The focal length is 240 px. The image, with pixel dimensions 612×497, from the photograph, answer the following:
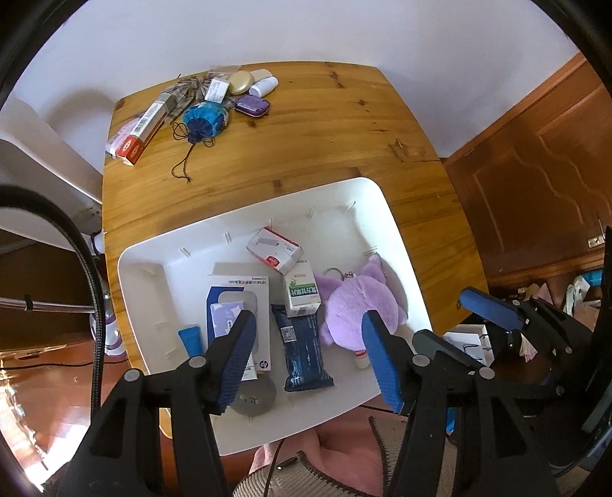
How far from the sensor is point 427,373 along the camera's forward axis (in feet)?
0.208

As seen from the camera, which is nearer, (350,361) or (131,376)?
(131,376)

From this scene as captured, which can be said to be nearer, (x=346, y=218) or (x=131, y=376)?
(x=131, y=376)

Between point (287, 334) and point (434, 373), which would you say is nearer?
point (434, 373)

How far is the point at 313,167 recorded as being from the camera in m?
0.312

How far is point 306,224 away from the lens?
29.6 cm

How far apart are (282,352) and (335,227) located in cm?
16.8

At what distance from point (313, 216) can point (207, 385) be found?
255 mm

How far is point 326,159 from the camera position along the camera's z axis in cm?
31.5

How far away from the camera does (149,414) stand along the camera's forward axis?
50 millimetres

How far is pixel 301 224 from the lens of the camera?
29.6 centimetres

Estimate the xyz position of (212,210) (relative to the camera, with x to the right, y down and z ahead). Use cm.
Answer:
(-12.4, -6.0, 29.5)

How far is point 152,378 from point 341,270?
0.249 metres

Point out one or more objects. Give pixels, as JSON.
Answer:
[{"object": "white bin", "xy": [386, 214]}]

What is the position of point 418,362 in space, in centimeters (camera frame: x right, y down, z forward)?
(4.0, 3.8, 7.0)

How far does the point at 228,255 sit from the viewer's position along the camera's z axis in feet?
0.887

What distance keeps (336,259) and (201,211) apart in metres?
0.191

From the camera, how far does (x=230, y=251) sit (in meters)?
0.271
